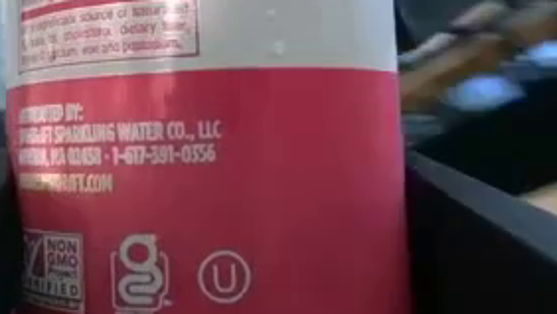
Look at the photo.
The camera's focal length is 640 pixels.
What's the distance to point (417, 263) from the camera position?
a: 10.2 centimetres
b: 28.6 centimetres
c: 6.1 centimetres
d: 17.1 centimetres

a

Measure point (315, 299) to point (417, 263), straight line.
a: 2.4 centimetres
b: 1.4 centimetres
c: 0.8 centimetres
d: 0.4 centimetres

a

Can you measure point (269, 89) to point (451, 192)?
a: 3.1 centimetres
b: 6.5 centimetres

a

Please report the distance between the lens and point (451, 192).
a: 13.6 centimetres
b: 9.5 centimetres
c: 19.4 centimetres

b

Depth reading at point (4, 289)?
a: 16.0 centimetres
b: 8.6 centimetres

b

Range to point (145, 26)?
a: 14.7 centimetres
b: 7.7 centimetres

b

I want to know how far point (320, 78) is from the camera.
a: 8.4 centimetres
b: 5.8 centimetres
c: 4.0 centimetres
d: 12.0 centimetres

a

